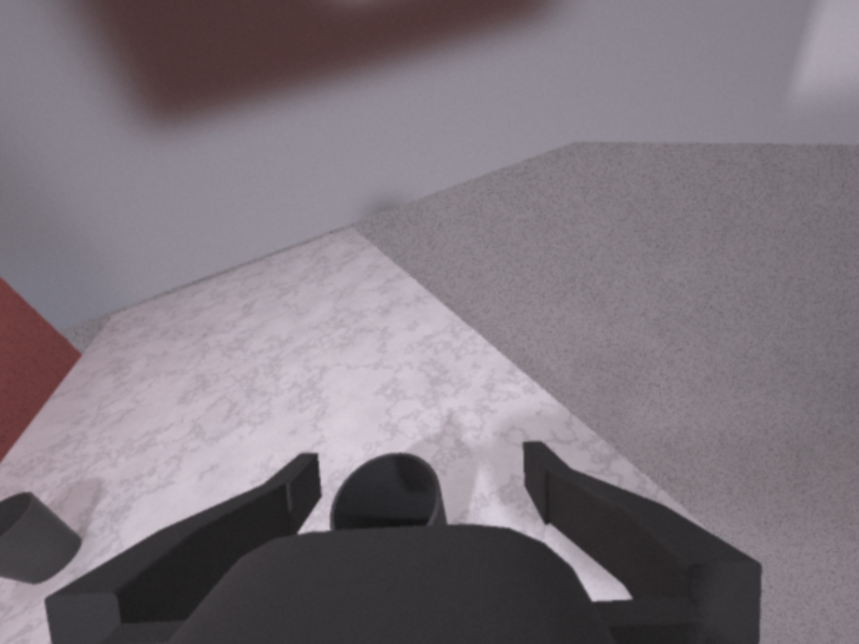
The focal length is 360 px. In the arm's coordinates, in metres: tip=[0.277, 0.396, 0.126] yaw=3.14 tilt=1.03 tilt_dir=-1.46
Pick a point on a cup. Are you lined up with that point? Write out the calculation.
Cup: at (389, 495)
Going straight down, the gripper lands at: (485, 618)
Gap right in the image ≈ -0.061 m
Gap up in the image ≈ 0.072 m
Image right, in the arm's axes = (cos(yaw), sin(yaw)) = (cos(3.14), sin(3.14)) = (-1.000, 0.002)
Image up, in the arm's axes = (-sin(yaw), cos(yaw)) = (-0.002, -1.000)
Move = gap right × image right + gap up × image up = -0.061 × (-1.000, 0.002) + 0.072 × (-0.002, -1.000) = (0.061, -0.072) m
New position = tip + move = (0.277, 0.396) + (0.061, -0.072) = (0.338, 0.324) m
Length of the move = √(0.061² + (-0.072)²) = 0.094 m
Lined up (within 0.02 m)? 0.094 ≥ 0.02, so no
